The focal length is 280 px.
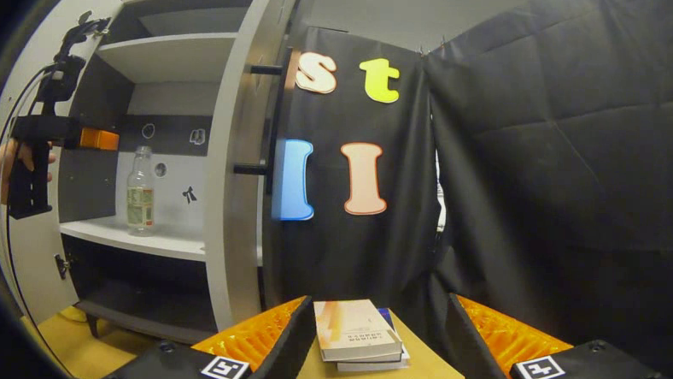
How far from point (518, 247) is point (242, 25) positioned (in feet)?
2.93

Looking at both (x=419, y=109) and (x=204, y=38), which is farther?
(x=419, y=109)

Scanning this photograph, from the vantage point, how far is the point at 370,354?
19.38 inches

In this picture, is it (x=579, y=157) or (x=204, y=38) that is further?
(x=579, y=157)

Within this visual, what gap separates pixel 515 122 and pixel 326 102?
2.280 feet

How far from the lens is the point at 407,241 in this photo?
1030 millimetres

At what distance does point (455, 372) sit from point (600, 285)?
450 millimetres

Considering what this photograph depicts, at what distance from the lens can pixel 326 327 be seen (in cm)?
57.5

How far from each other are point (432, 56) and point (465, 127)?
52.3cm

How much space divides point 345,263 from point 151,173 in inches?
28.66

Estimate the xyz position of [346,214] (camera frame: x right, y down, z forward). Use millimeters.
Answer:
(34, 101, 969)

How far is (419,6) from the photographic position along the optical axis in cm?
119.8

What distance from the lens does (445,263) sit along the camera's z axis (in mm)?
1008

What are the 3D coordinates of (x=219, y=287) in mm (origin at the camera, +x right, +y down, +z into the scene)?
(-92, 83, 184)

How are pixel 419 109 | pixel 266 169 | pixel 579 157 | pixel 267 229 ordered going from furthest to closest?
pixel 419 109 → pixel 579 157 → pixel 267 229 → pixel 266 169

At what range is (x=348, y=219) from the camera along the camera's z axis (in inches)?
38.19

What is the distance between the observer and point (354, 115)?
41.26 inches

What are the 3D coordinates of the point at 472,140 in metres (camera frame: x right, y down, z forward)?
(0.487, -0.201, 0.877)

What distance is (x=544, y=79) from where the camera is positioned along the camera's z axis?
571 millimetres

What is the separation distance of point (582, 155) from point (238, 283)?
30.65 inches

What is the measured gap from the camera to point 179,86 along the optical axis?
2.136ft

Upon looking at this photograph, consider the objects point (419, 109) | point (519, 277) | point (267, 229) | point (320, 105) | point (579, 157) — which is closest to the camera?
point (267, 229)

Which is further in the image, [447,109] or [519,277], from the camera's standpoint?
[447,109]
